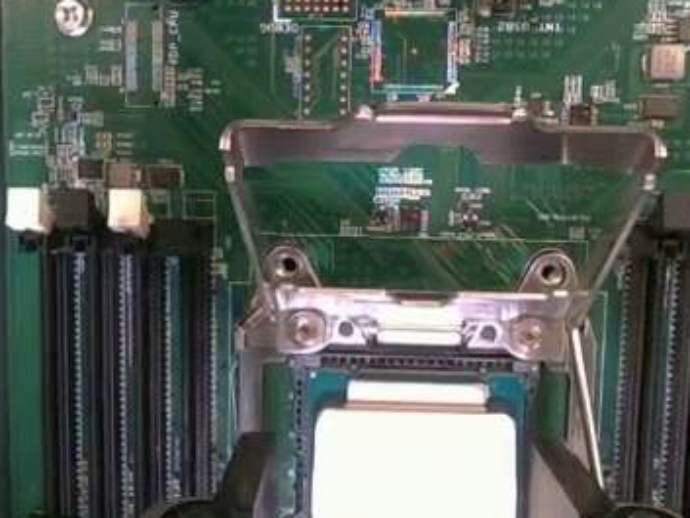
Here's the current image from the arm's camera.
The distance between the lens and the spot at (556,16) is 155 millimeters.
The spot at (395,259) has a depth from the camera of 163 millimeters.
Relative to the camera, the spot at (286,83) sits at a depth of 160 millimeters.
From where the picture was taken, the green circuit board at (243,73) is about 160 millimeters away.
